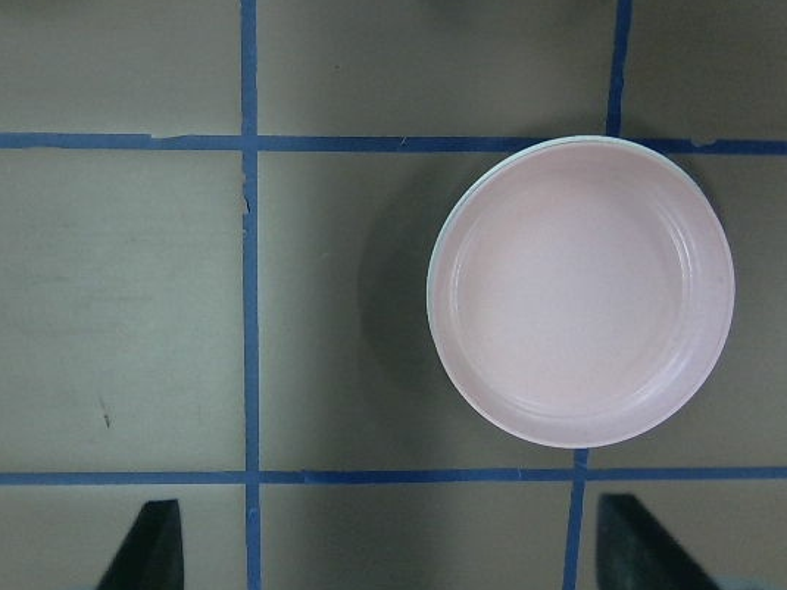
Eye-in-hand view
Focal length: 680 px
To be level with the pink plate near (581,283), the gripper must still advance 12.4 inches.
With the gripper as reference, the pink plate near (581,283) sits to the right.
